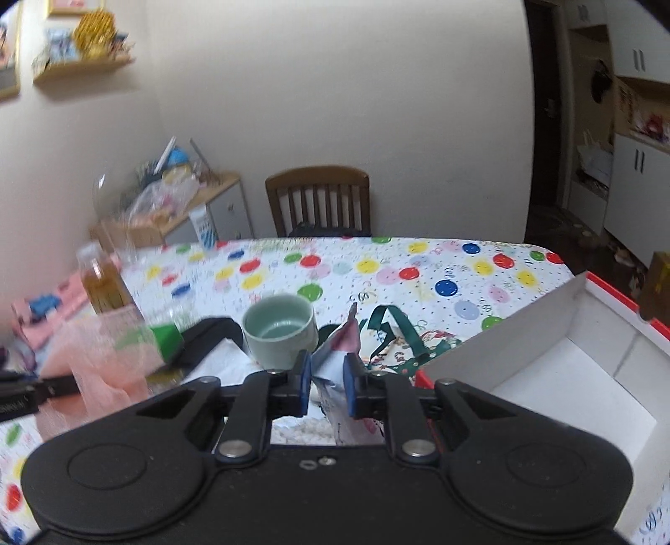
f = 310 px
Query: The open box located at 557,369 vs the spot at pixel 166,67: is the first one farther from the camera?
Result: No.
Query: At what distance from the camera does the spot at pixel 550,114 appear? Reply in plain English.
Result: Measured from the camera, the spot at pixel 550,114 is 2014 millimetres away.
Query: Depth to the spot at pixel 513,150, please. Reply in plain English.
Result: The picture puts the spot at pixel 513,150 at a depth of 1037 millimetres.
